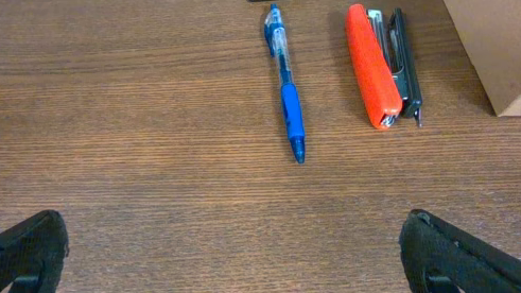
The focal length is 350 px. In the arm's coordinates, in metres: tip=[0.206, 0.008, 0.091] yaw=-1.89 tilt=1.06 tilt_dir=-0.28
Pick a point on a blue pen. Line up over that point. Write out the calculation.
Blue pen: at (275, 33)
Spot straight below the gripper: (247, 281)
Gap right in the picture ≈ 0.024 m
Gap up in the picture ≈ 0.174 m
Picture right, in the arm's axes = (cos(yaw), sin(yaw)) = (cos(-1.89), sin(-1.89)) = (-0.314, -0.949)
Picture up, in the arm's axes = (-sin(yaw), cos(yaw)) = (0.949, -0.314)
Move = gap right * picture right + gap up * picture up = 0.024 * (-0.314, -0.949) + 0.174 * (0.949, -0.314) = (0.158, -0.077) m
Goal = tip + move = (0.206, 0.008) + (0.158, -0.077) = (0.364, -0.069) m
Length of the move = sqrt(0.158^2 + (-0.077)^2) = 0.176 m
Already lined up (within 0.02 m)? 0.176 >= 0.02, so no
